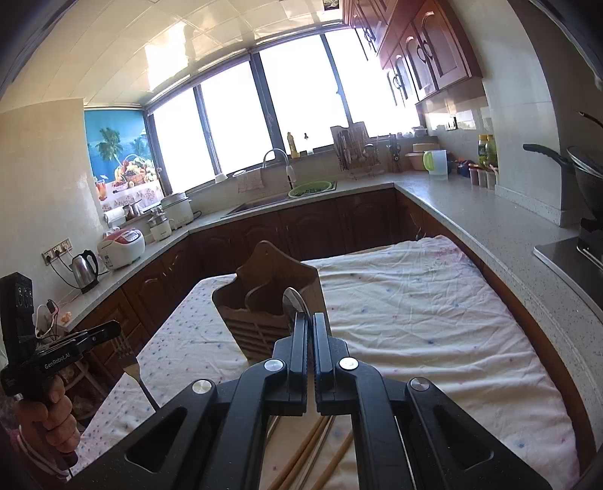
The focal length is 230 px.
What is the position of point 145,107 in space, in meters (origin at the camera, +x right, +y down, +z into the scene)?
(-1.815, -1.701, 1.719)

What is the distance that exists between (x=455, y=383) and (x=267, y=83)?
7.618 ft

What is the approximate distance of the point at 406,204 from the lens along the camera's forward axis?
1.04 meters

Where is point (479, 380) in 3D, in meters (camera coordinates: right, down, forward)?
(0.221, 0.156, 0.205)

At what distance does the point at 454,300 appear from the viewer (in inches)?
13.97

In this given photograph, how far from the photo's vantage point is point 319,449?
20.0 centimetres

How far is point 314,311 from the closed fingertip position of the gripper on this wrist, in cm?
16.4

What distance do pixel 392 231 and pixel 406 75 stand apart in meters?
1.04

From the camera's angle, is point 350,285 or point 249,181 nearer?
point 350,285

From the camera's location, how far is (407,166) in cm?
151.4

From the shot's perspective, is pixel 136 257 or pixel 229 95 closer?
pixel 136 257

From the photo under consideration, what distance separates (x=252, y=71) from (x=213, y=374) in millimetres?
2326

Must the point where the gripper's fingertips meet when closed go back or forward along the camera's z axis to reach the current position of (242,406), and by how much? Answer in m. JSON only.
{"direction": "back", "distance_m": 0.072}

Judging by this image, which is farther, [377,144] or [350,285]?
[377,144]

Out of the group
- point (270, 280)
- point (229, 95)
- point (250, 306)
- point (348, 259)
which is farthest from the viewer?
point (229, 95)

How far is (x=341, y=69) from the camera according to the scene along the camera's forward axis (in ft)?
4.99

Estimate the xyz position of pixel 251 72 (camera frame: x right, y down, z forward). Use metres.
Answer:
(-0.515, -1.740, 1.606)

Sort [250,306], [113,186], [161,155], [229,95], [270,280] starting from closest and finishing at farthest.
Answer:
[250,306], [270,280], [113,186], [229,95], [161,155]

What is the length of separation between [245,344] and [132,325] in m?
1.05

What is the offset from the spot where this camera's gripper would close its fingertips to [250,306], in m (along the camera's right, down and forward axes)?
(-0.073, 0.025, 0.161)

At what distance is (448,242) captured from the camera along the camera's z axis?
53.7cm

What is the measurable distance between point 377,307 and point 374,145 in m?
1.42

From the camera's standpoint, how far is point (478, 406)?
17.6cm

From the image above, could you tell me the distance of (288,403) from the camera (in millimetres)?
67

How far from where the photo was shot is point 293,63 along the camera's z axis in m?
1.54

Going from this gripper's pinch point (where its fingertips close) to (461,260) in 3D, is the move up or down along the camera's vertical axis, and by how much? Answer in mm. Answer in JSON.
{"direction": "up", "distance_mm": 33}

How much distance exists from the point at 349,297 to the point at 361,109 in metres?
1.85
